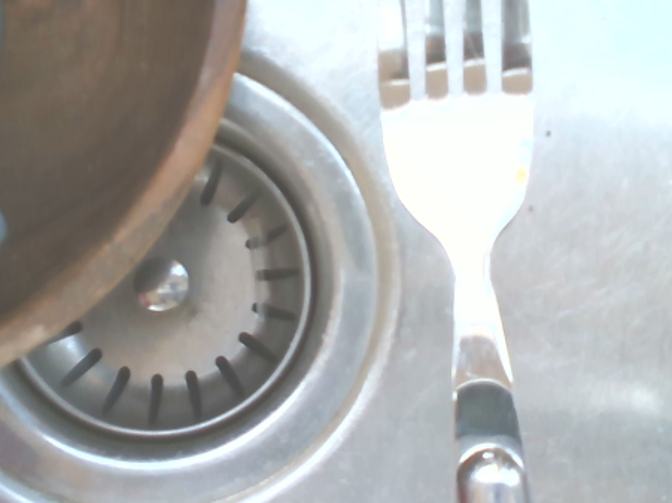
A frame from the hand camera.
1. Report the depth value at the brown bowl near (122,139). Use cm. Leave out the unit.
19.0
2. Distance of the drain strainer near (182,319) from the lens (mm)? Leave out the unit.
227
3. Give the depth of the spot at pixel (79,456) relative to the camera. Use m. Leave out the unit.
0.212
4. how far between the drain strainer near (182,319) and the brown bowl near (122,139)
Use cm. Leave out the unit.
5.6
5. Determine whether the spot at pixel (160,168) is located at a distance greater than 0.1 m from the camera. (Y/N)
Y.
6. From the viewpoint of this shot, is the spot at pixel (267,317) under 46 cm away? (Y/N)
Y.
